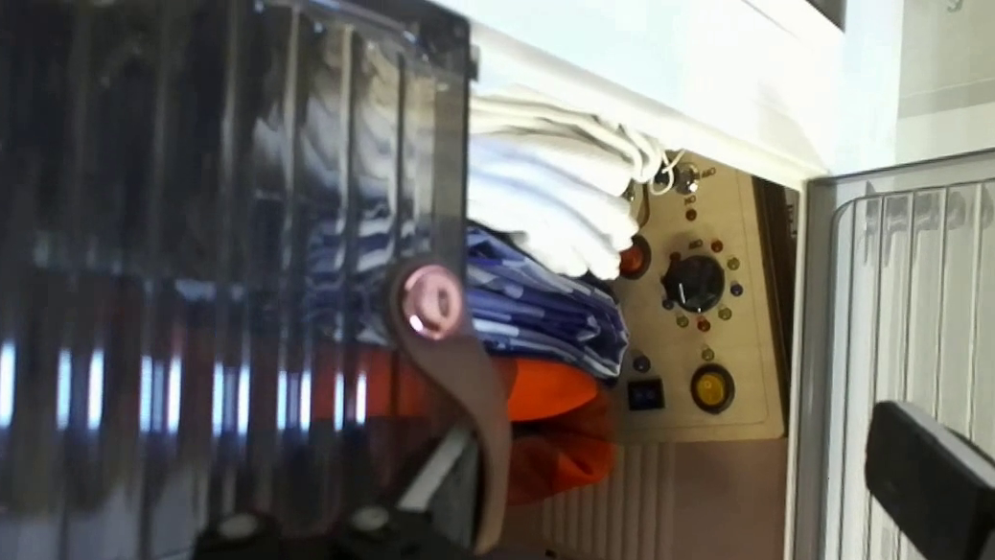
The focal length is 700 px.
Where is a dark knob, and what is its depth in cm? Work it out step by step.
Location: (695, 282)
Opposite edges: (663, 283), (725, 283)
Size in the image = 725 - 663 = 62 px
True size ≈ 3.0 cm
Depth = focal length * true size / size in the image = 700 * 3.0 / 62 = 33.9 cm
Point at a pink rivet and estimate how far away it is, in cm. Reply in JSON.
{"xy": [435, 302], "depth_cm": 16.6}
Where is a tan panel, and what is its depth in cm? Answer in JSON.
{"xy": [740, 403], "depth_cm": 32.8}
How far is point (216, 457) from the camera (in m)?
0.136
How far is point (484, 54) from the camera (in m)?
0.183
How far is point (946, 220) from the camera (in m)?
0.259
